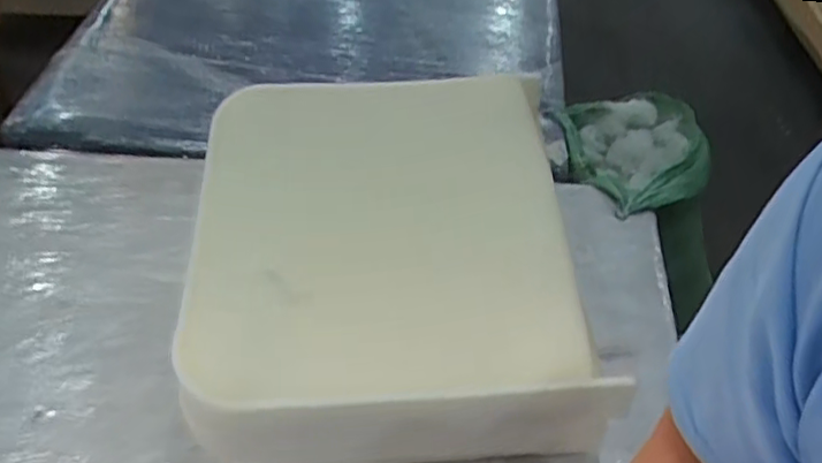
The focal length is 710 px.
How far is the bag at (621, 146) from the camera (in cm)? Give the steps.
Edge pixels: (568, 179), (709, 145)
True size ≈ 22.4 cm
Apparent size = √((709 - 568)² + (179 - 145)²) = 145 px
Distance from the camera = focal length · true size / apparent size = 710 · 22.4 / 145 = 109.7 cm
